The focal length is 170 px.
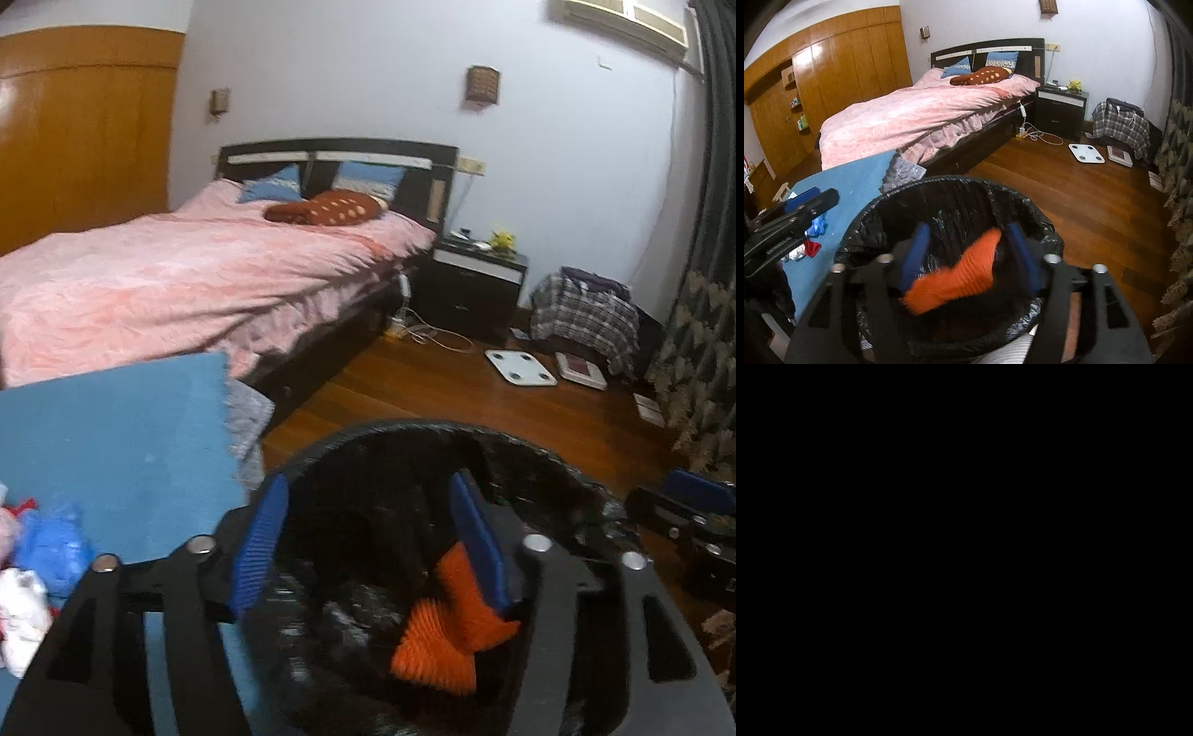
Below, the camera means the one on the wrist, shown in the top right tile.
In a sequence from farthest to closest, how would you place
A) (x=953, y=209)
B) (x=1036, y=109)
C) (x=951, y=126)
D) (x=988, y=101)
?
(x=1036, y=109) → (x=988, y=101) → (x=951, y=126) → (x=953, y=209)

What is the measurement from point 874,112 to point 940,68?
6.188 ft

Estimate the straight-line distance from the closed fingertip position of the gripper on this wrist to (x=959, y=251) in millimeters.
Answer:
260

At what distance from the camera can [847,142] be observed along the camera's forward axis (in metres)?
0.66

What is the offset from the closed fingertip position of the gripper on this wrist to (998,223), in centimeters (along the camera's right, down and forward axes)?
(5.6, 4.2, 19.9)

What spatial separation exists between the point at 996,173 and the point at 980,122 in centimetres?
37.4

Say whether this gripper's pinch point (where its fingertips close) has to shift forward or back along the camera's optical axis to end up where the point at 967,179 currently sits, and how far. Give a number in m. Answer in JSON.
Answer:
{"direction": "forward", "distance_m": 0.221}

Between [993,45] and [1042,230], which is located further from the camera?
[993,45]

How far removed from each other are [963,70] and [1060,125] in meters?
1.38

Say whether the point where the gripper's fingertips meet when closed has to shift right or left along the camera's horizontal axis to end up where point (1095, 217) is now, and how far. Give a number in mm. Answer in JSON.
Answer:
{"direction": "right", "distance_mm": 709}

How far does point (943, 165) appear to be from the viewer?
1.00 m

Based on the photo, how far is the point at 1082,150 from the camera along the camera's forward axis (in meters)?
1.26

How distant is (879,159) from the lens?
489mm

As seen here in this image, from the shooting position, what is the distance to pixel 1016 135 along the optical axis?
155.3cm

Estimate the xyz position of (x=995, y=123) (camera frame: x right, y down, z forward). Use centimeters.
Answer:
(20.1, -45.8, 124.7)

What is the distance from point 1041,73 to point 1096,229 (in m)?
1.65

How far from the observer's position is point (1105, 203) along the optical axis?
821 mm

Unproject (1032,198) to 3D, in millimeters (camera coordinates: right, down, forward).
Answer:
(372, 85, 962)

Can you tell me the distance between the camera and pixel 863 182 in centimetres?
40.4

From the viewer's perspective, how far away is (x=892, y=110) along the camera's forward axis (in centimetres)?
91.3

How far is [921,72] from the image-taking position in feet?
8.98

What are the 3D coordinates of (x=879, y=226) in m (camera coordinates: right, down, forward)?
(-0.174, 0.085, 0.295)

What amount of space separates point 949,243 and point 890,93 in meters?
3.52

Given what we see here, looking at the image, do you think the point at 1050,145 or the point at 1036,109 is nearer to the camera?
the point at 1050,145

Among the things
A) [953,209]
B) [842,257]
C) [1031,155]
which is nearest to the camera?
[842,257]

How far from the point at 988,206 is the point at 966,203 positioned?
0.05 metres
